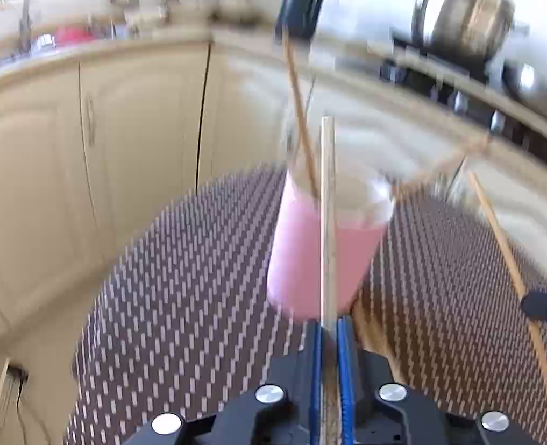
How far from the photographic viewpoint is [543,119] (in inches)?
22.98

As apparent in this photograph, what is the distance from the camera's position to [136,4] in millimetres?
1099

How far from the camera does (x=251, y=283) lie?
0.973 feet

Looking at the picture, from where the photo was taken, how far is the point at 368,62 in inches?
36.57

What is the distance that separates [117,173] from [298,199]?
0.851 meters

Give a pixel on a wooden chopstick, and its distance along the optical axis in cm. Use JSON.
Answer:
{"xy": [327, 219], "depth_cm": 13.9}

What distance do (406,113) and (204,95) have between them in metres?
0.659

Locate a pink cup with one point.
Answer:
(317,256)

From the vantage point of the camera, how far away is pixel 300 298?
0.868 feet

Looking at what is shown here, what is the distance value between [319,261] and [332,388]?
0.139 metres

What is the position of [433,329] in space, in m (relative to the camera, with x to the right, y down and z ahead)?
(0.152, 0.103, 0.280)

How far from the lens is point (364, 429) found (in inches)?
2.50

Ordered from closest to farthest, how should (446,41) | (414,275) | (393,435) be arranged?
(393,435) → (414,275) → (446,41)

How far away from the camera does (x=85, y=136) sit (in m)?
0.759

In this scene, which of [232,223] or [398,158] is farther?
[398,158]

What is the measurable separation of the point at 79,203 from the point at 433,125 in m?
0.936

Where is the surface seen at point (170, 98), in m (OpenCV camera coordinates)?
(-0.321, -0.374, 0.926)

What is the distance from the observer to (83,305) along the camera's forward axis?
958 mm

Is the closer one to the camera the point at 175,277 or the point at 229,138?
the point at 175,277
